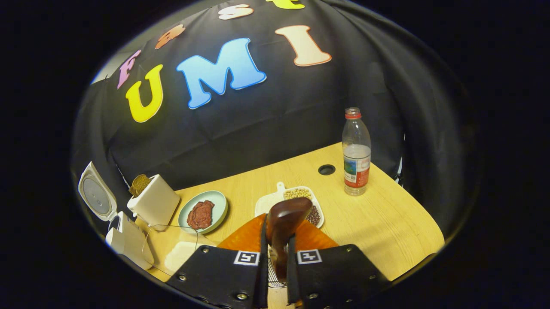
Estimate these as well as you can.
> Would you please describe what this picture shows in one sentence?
A fisheye view shows a gripper in front of a light wood-coloured table with a bottle, a plate of reddish-brown food, a white tray and white containers, with colourful letters on a black cloth behind it.
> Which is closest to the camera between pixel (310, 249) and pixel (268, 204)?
pixel (310, 249)
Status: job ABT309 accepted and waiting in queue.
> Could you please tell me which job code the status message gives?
The job code is ABT309.
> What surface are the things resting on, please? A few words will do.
A light wood-coloured table
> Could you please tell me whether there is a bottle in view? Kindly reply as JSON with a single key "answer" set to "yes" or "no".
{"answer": "yes"}
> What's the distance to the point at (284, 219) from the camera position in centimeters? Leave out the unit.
7.8
